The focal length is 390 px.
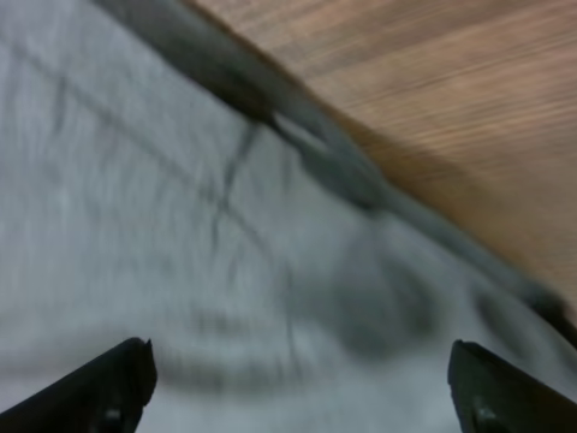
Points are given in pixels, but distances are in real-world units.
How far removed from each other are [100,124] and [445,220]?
140 millimetres

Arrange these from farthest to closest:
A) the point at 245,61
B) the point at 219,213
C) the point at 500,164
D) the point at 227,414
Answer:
the point at 227,414 > the point at 219,213 > the point at 245,61 > the point at 500,164

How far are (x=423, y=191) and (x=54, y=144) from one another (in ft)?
0.526

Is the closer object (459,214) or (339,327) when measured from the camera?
(459,214)

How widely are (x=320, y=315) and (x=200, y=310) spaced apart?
0.185ft

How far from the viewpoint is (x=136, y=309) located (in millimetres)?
189

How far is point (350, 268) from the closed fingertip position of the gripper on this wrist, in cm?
5.2

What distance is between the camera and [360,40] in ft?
0.385

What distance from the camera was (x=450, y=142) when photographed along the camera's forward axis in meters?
0.115

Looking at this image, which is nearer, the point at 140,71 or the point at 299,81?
the point at 299,81

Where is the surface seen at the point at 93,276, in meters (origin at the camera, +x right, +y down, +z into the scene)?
(-0.097, 0.029, 0.196)

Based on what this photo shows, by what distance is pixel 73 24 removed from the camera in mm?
156

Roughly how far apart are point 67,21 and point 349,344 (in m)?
0.170

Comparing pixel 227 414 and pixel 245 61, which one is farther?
pixel 227 414

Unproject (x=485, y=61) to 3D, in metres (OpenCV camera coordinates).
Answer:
(0.055, -0.043, 0.106)

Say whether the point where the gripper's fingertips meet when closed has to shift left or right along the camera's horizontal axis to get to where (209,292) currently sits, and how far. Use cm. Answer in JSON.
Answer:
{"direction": "left", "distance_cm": 3.7}

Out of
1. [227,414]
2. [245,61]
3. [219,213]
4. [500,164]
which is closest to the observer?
[500,164]

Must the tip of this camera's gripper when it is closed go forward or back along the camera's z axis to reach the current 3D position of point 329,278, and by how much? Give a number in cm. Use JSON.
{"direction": "forward", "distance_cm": 5.0}

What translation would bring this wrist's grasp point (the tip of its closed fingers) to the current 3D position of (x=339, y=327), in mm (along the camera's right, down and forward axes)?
(17, 8, 55)

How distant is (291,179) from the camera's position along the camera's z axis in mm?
136

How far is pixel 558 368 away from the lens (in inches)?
4.77

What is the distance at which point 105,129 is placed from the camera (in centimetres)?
16.3

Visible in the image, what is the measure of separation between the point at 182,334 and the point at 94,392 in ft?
0.377

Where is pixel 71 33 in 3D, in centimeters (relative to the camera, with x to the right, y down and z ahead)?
(-8.7, -7.4, 15.8)

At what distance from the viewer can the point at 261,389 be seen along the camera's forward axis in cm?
17.6

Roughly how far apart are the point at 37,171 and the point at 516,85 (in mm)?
201

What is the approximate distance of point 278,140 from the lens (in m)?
0.134
